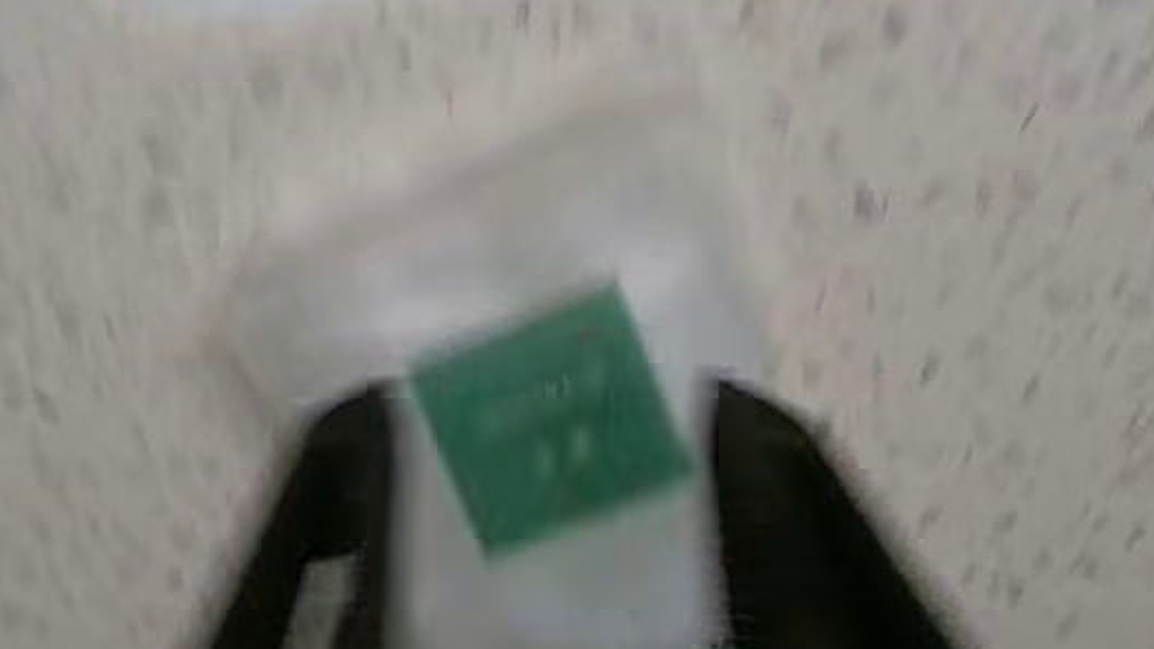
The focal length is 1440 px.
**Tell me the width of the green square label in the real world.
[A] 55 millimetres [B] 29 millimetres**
B

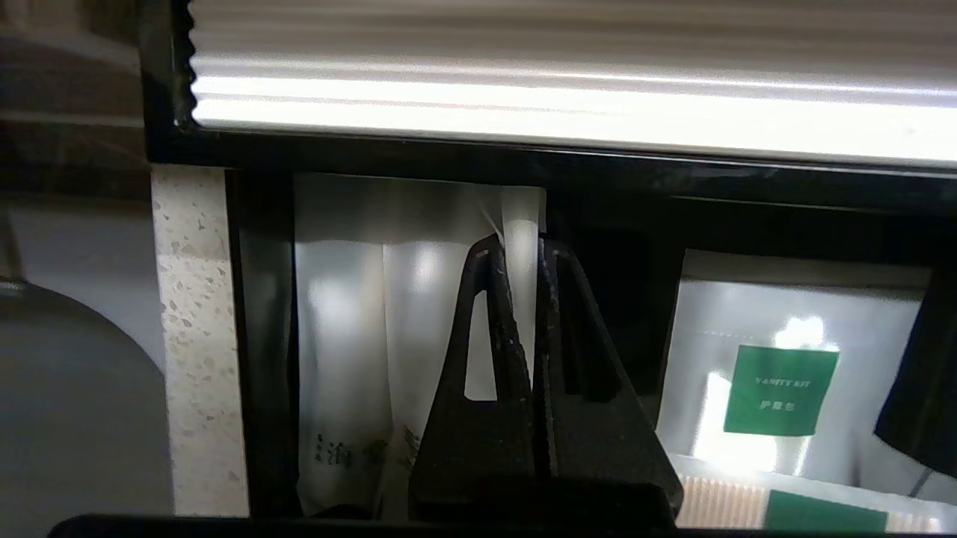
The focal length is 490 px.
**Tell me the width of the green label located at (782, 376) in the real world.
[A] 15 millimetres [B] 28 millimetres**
B

